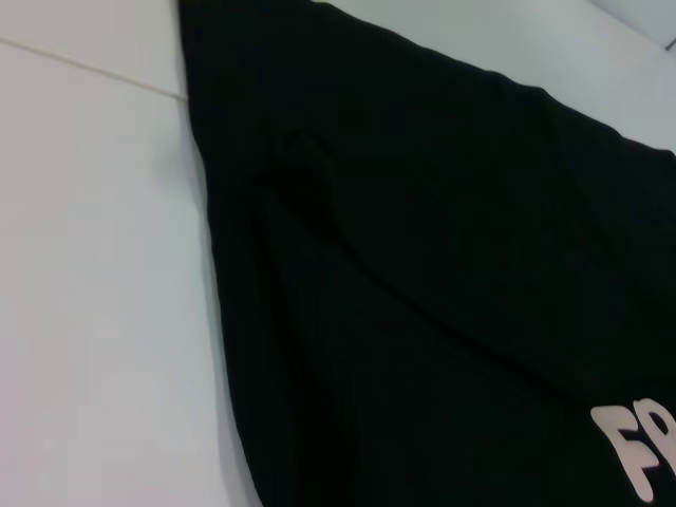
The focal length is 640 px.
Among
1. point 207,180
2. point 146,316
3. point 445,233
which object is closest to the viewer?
point 146,316

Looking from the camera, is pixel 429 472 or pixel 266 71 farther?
pixel 266 71

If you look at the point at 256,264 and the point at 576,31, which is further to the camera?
the point at 576,31

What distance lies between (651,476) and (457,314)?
113mm

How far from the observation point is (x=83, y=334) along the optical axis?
20.2 cm

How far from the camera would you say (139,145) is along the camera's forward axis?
270 millimetres

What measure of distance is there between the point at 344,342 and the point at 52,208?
0.116 meters

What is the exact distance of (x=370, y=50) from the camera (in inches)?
17.37

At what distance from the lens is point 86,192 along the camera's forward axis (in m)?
0.239

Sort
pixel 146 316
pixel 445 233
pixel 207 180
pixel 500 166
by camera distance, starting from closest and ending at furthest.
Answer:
pixel 146 316 → pixel 207 180 → pixel 445 233 → pixel 500 166

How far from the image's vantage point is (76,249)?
220 mm

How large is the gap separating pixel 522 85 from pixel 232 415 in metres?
0.440

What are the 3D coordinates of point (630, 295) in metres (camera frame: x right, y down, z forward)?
(0.186, 0.024, 0.403)

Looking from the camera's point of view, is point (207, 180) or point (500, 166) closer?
point (207, 180)

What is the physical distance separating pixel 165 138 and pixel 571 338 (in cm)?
22.4

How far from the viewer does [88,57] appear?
28.8 centimetres

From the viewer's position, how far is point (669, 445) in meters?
0.317

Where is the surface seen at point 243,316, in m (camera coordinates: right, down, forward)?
(-0.032, 0.022, 0.234)

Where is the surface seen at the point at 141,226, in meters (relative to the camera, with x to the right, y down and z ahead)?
(-0.071, -0.011, 0.241)

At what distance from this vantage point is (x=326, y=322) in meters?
0.250

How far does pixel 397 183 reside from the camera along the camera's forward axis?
0.348 metres

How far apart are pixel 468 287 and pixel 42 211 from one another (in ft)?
0.635

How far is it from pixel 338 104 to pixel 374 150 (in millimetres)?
37
